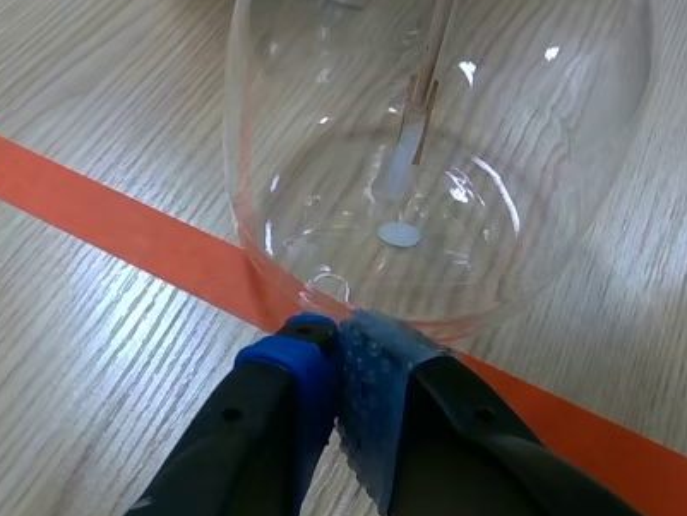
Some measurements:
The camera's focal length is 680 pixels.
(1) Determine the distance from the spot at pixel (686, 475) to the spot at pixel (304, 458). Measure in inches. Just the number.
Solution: 4.3
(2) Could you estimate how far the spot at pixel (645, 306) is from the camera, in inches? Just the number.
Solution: 7.6
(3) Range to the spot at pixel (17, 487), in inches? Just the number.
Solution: 6.0
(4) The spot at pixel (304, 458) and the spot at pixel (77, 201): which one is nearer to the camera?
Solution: spot at pixel (304, 458)
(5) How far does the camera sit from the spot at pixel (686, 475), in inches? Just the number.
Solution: 6.6
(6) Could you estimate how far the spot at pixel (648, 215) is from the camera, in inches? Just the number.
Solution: 8.4
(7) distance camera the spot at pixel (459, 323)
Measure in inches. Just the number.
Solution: 7.3
